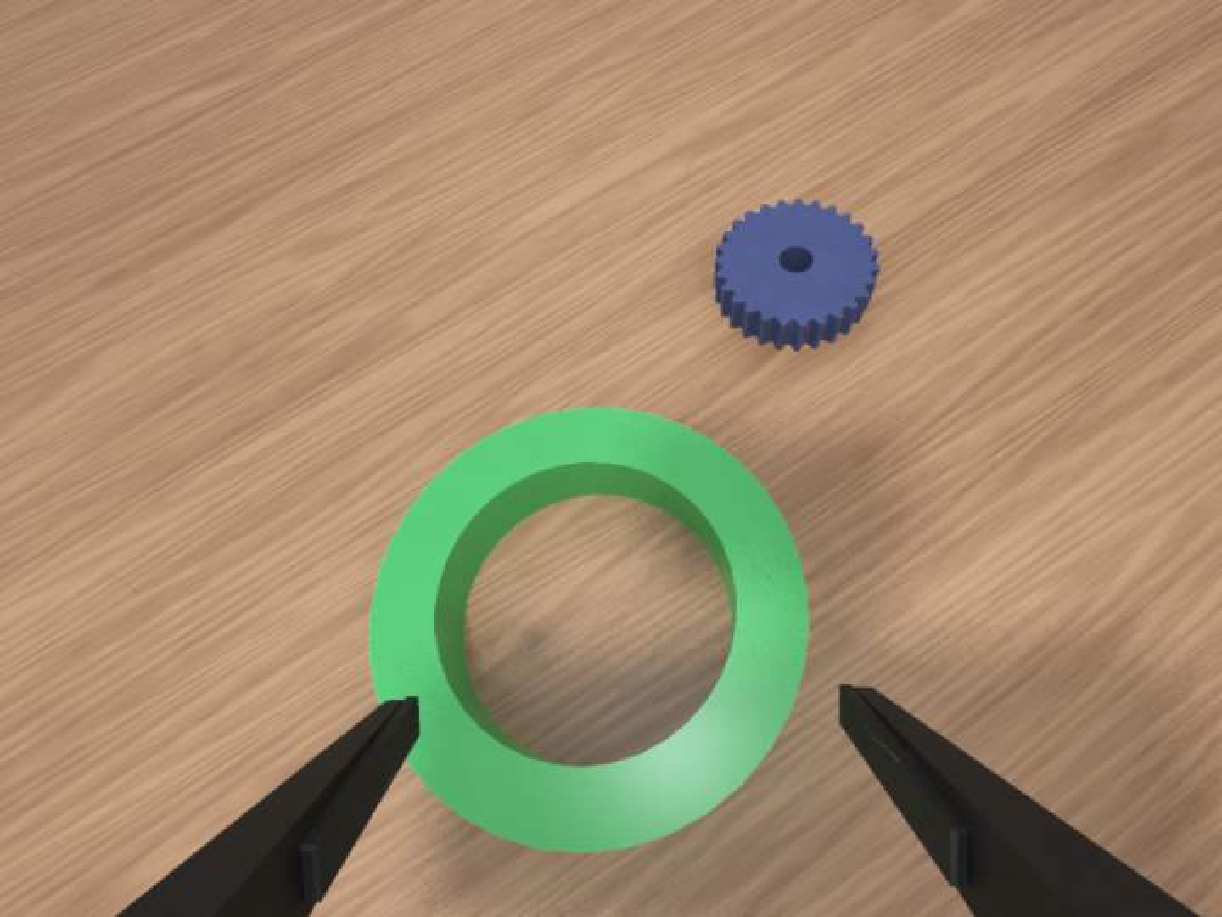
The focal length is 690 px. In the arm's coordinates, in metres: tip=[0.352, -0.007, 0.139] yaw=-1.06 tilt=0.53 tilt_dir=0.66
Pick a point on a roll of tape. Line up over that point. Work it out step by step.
Roll of tape: pixel (452, 564)
Going straight down, the gripper lands at: (653, 735)
Offset right in the image ≈ -0.052 m
Offset up in the image ≈ 0.043 m
Image right, in the arm's axes = (cos(yaw), sin(yaw)) = (cos(-1.06), sin(-1.06)) = (0.489, -0.872)
Image up, in the arm's axes = (-sin(yaw), cos(yaw)) = (0.872, 0.489)
Move = offset right * image right + offset up * image up = -0.052 * (0.489, -0.872) + 0.043 * (0.872, 0.489) = (0.012, 0.066) m
New position = tip + move = (0.352, -0.007) + (0.012, 0.066) = (0.364, 0.059) m
Distance to move = sqrt(0.012^2 + 0.066^2) = 0.067 m
Lined up before moving (within 0.02 m)? 0.067 >= 0.02, so no
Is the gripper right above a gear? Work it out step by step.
Gear: pixel (788, 296)
Going straight down, the gripper lands at: (653, 735)
Offset right in the image ≈ 0.048 m
Offset up in the image ≈ 0.125 m
Image right, in the arm's axes = (cos(yaw), sin(yaw)) = (cos(-1.06), sin(-1.06)) = (0.489, -0.872)
Image up, in the arm's axes = (-sin(yaw), cos(yaw)) = (0.872, 0.489)
Move = offset right * image right + offset up * image up = 0.048 * (0.489, -0.872) + 0.125 * (0.872, 0.489) = (0.132, 0.019) m
New position = tip + move = (0.352, -0.007) + (0.132, 0.019) = (0.484, 0.012) m
Distance to move = sqrt(0.132^2 + 0.019^2) = 0.133 m
Lined up (within 0.02 m)? 0.133 >= 0.02, so no
